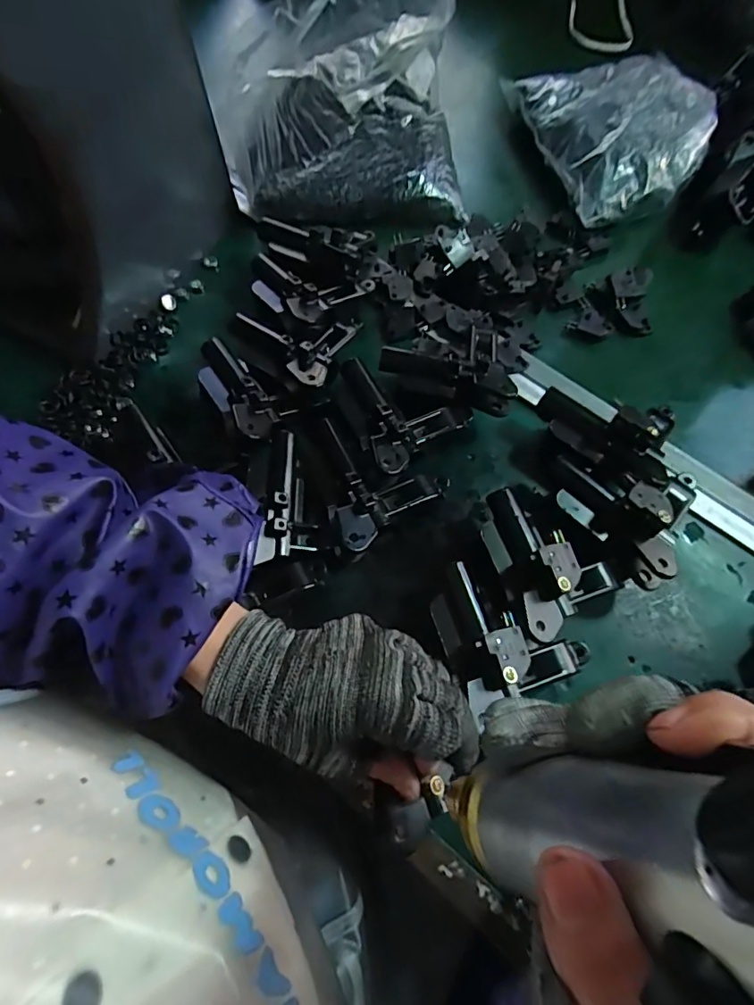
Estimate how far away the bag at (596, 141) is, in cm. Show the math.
Opposite edges: (505, 95), (716, 95)
Physical span: about 19.7 cm
Span in pixels = 716 - 505 = 211 px
Focal length: about 520 px
Depth = focal length * physical span / span in pixels = 520 * 19.7 / 211 = 48.5 cm
